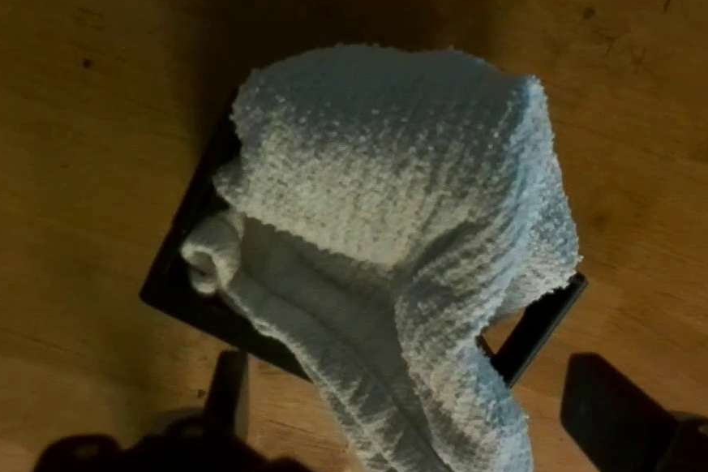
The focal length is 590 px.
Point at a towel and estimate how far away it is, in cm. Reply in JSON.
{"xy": [392, 237], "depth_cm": 18.1}
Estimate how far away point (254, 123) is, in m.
0.180
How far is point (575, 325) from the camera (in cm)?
35.2
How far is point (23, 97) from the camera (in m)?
0.311
